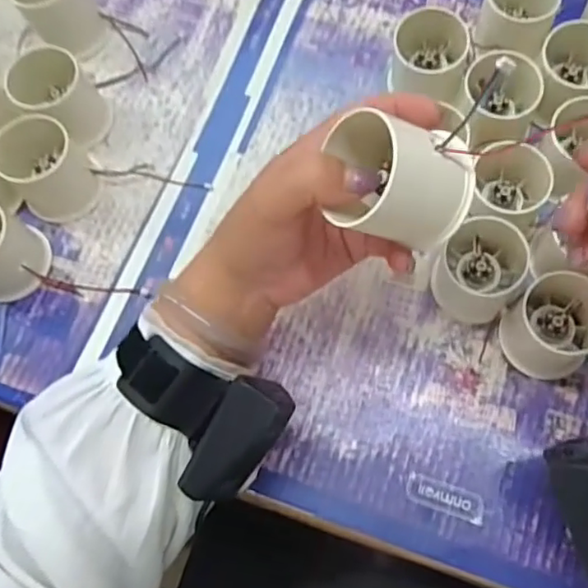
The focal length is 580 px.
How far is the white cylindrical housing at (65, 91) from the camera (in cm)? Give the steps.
Edge pixels: (9, 68), (110, 129)
Real span ≈ 8.4 cm
Span in pixels = √((110 - 9)² + (129 - 68)²) = 118 px
Depth = focal length · real span / span in pixels = 580 · 8.4 / 118 = 41.3 cm
